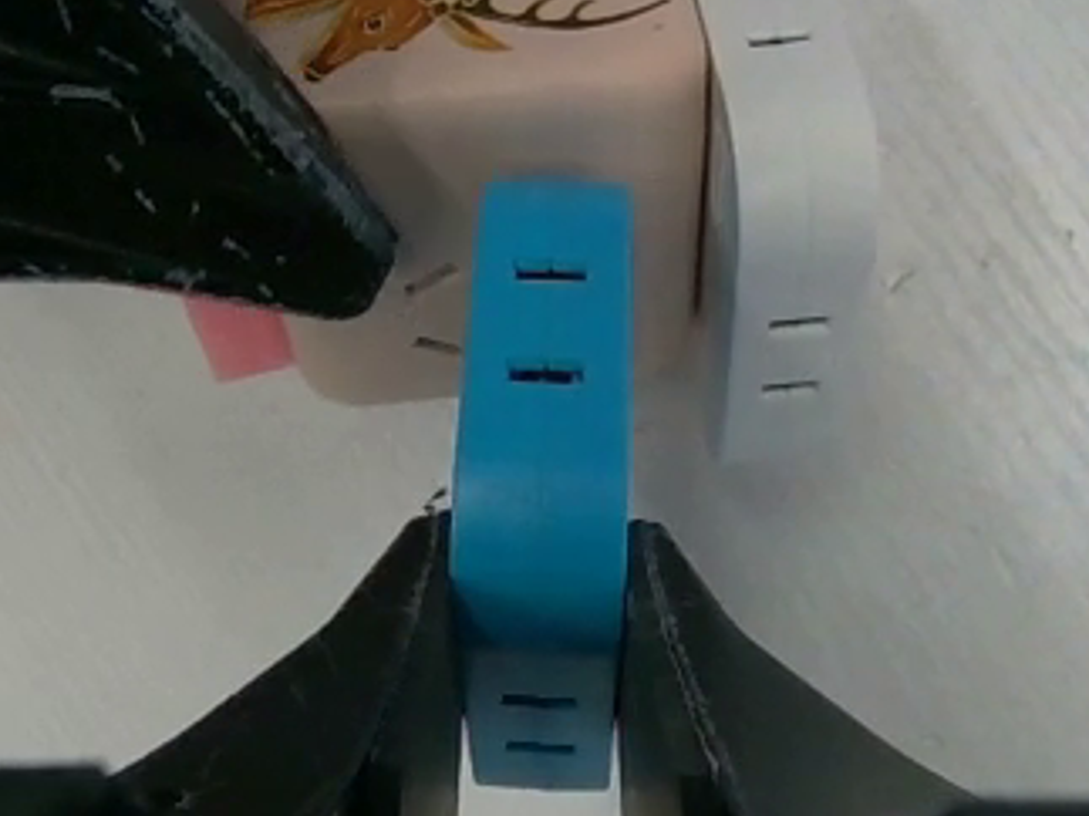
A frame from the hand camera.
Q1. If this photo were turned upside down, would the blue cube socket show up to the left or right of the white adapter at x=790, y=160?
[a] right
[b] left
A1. [a]

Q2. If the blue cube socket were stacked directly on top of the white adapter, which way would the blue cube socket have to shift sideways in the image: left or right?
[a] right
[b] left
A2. [a]

